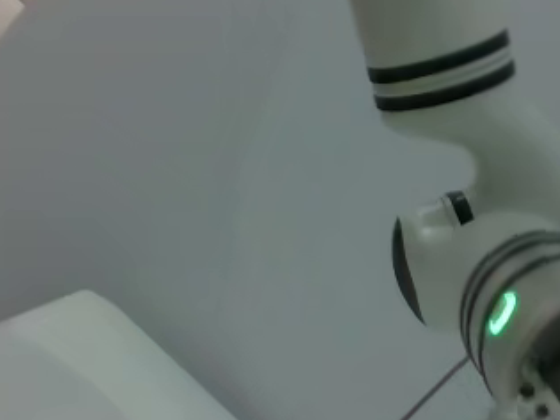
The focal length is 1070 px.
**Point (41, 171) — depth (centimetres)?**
75.4 centimetres

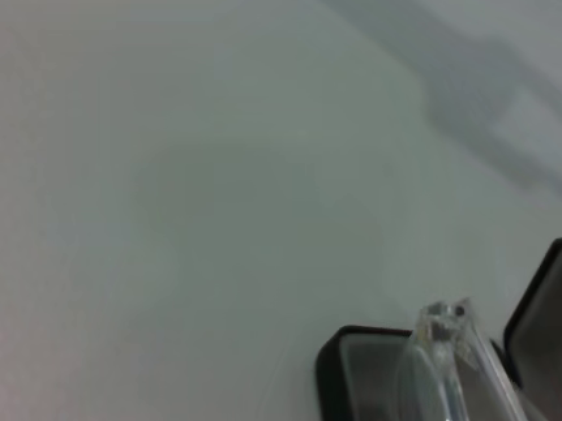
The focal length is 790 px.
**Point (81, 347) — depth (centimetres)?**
21.4 centimetres

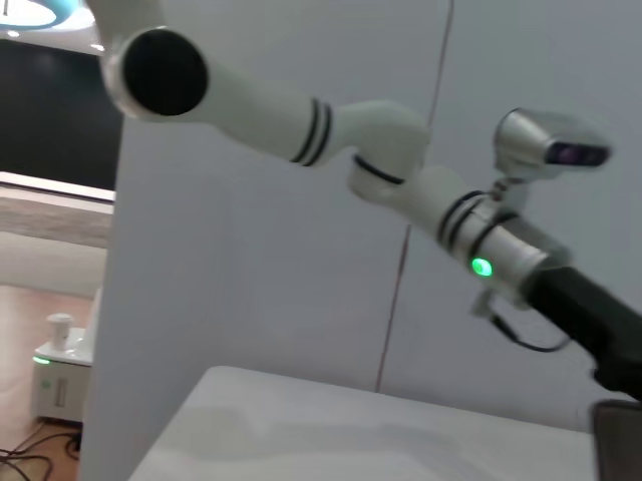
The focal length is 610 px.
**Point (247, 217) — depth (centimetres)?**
77.9 centimetres

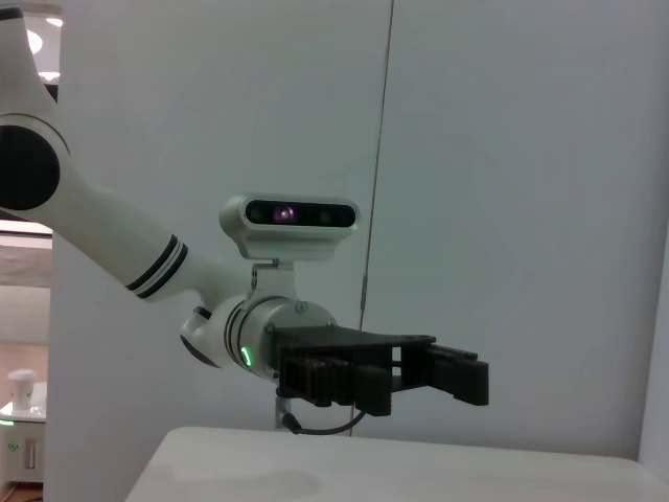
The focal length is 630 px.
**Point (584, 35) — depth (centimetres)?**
76.3 centimetres

